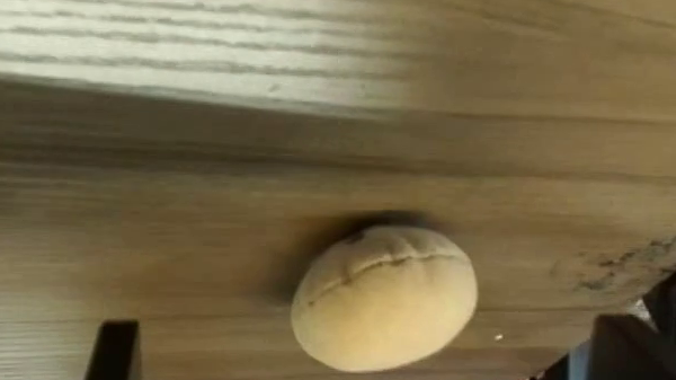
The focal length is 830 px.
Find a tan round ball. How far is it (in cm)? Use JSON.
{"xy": [388, 292], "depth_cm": 19.9}
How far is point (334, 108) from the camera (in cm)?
17.7
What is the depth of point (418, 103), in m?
0.179
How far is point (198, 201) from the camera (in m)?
0.196
